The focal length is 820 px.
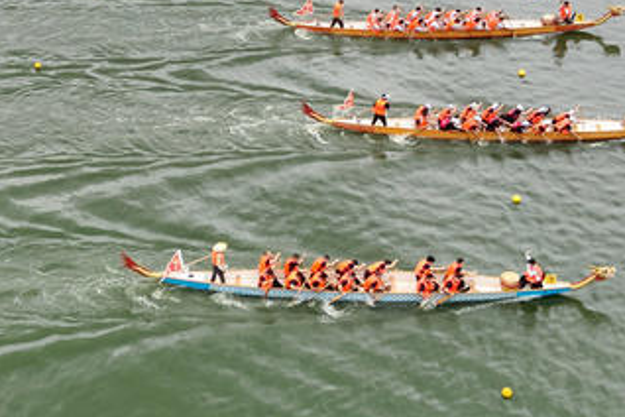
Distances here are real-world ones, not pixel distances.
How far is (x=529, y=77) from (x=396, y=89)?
8.16 m

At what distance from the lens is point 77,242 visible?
30.3m

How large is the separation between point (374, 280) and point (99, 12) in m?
25.0

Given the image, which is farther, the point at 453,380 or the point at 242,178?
the point at 242,178

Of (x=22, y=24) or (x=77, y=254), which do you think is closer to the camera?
(x=77, y=254)

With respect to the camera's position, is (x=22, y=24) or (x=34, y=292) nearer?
(x=34, y=292)

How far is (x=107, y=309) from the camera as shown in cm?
2803

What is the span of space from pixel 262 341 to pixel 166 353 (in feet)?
11.0

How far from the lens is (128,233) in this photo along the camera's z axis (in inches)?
1233

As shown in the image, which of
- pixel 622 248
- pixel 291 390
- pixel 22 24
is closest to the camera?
pixel 291 390

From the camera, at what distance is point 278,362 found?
27471 mm

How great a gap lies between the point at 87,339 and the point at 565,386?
16.0 meters

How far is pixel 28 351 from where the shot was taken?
86.0 feet

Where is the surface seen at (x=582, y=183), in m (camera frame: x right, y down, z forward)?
(12.29, -1.12, 38.04)

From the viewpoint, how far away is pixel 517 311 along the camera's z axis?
3062 cm

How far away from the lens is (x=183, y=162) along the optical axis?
114 ft

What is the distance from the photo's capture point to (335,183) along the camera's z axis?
35.8 meters

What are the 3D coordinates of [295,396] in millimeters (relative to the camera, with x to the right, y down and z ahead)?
(-564, 6061, 26317)

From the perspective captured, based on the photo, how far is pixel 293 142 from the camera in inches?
1470

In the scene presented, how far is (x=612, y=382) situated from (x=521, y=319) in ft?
12.5

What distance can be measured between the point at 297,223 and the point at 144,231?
20.5 ft

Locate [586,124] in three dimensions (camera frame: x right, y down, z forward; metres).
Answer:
(13.40, -4.10, 40.89)

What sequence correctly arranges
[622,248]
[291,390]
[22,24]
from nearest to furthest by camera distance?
[291,390] → [622,248] → [22,24]
